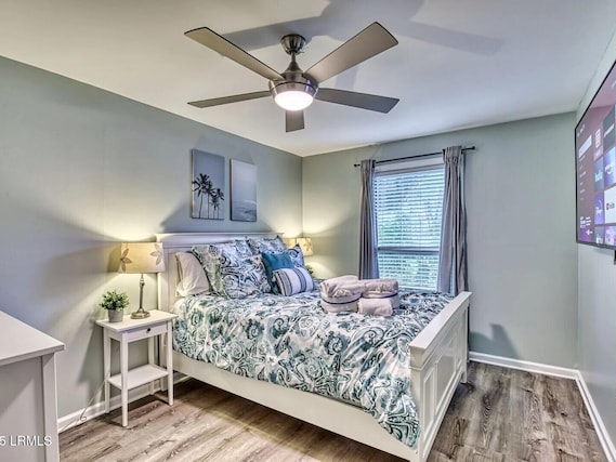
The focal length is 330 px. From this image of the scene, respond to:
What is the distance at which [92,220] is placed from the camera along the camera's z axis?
2.58m

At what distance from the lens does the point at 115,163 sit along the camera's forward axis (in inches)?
107

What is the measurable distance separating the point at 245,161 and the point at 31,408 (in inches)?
122

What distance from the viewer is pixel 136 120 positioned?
9.46ft

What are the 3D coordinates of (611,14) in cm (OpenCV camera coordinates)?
(159, -114, 172)

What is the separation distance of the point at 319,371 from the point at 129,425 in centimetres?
150

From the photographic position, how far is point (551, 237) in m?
3.17

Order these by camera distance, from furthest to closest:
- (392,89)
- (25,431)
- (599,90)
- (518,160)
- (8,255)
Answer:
1. (518,160)
2. (392,89)
3. (8,255)
4. (599,90)
5. (25,431)

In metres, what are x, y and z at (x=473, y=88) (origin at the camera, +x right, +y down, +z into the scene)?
(1.30, -1.13, 2.60)

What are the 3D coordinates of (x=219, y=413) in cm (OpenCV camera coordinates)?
(-68, 140, 255)

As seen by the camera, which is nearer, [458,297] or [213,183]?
[458,297]

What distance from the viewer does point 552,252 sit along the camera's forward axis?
316 cm

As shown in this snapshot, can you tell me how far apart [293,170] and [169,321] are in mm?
2793

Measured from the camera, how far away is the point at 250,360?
235 centimetres

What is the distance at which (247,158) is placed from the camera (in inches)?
158

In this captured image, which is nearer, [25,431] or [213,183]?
[25,431]

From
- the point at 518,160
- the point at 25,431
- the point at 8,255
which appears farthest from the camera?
the point at 518,160

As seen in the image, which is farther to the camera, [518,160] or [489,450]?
[518,160]

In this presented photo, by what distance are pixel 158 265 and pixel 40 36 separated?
1617 mm

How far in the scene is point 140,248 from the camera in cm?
259

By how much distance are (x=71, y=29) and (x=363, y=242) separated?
11.0 feet

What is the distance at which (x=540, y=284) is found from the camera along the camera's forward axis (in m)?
3.22

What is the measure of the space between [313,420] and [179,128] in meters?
2.77
